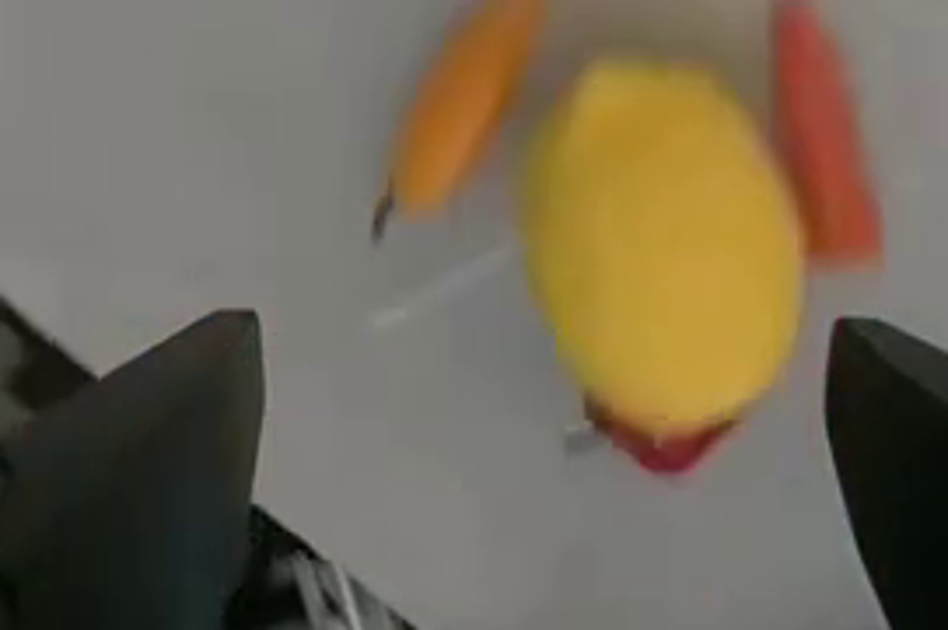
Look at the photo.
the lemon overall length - 6.6 cm
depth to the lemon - 18.3 cm
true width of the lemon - 4.5 cm
